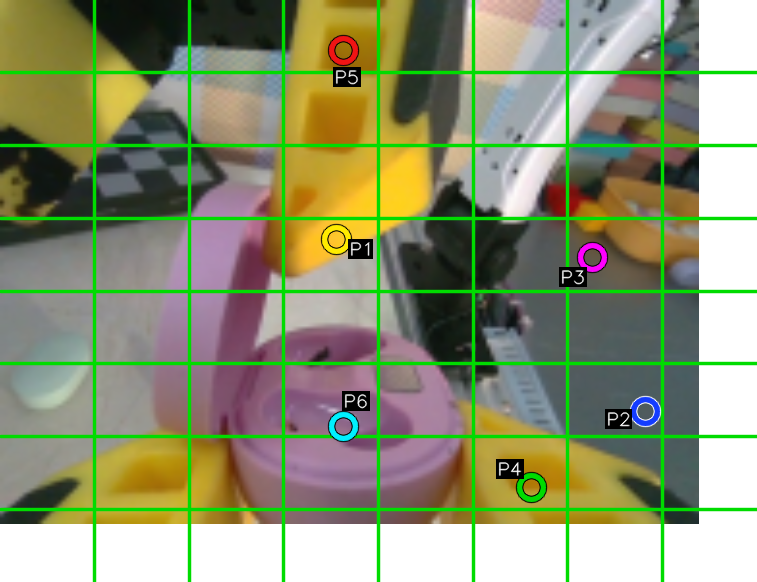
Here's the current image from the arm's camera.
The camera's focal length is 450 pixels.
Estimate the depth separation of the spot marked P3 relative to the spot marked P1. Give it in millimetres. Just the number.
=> 606
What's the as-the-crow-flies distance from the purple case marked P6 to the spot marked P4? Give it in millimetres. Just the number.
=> 30
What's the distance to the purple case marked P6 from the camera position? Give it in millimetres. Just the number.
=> 71
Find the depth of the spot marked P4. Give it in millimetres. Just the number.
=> 69
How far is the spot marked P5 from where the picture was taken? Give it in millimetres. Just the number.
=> 78
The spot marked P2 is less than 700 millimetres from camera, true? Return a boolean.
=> true
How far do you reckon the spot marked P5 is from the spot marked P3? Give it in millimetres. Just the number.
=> 717
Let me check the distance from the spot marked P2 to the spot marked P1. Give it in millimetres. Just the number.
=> 528
